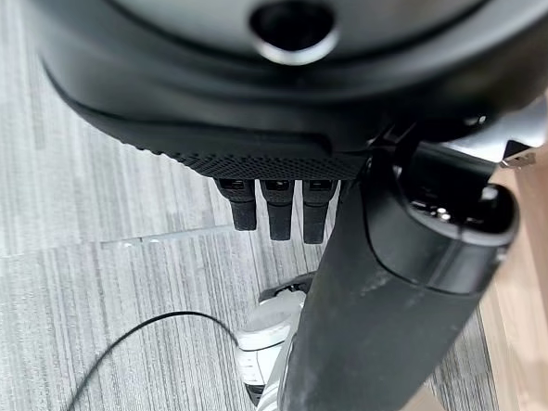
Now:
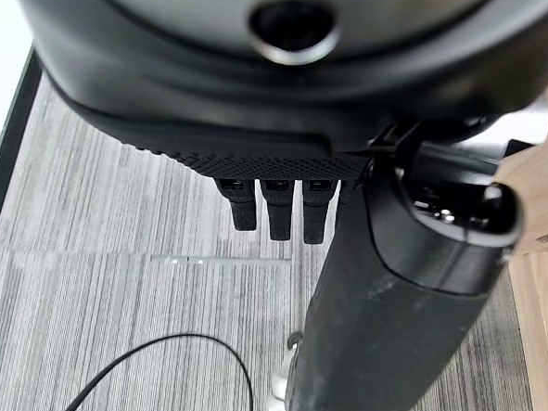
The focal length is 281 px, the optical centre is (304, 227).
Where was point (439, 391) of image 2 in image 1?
hidden
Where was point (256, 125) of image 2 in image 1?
on the gripper
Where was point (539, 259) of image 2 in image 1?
hidden
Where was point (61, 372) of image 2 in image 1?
[47, 371]
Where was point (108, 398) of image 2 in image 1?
[101, 384]
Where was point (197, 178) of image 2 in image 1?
[129, 150]
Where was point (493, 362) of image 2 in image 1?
hidden
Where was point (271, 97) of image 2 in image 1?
on the gripper
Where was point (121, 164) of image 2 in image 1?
[38, 147]
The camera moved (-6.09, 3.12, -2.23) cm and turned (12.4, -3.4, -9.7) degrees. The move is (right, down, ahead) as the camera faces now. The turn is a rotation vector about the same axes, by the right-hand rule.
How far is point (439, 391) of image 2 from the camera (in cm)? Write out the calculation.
In image 1: hidden, so can't triangulate
Estimated depth: about 58.3 cm
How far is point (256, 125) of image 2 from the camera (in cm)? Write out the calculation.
In image 1: it moves with the camera, so can't triangulate
Estimated depth: about 5.5 cm
